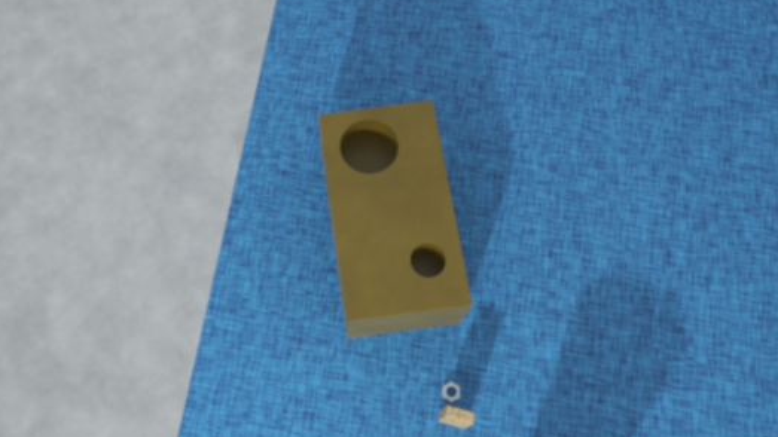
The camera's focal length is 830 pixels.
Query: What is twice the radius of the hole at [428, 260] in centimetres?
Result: 2.5 centimeters
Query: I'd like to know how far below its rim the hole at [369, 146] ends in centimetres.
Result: 2.9 centimeters
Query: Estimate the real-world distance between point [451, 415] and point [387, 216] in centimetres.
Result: 14.7 centimeters
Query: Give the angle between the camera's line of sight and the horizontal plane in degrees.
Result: 73°
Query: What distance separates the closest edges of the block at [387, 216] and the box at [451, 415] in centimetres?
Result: 6.3 centimeters
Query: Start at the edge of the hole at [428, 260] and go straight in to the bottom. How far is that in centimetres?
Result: 2.7 centimeters
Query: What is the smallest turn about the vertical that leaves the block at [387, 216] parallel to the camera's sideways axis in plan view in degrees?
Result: 81°
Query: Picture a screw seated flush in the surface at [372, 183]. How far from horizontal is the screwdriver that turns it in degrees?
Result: 90°
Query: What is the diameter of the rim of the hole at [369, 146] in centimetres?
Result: 4.4 centimeters
